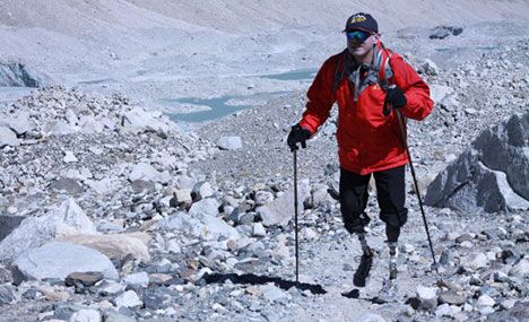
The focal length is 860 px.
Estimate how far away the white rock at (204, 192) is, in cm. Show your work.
Opposite edges: (191, 194), (213, 187)
Actual size ~ 24.5 cm
Apparent size = sqrt((213 - 191)**2 + (194 - 187)**2) = 23 px
Depth = focal length * actual size / apparent size = 860 * 24.5 / 23 = 916.1 cm
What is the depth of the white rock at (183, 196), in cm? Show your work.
Opposite edges: (174, 196), (191, 196)
Actual size ~ 18.2 cm
Apparent size = 191 - 174 = 17 px
Depth = focal length * actual size / apparent size = 860 * 18.2 / 17 = 920.7 cm
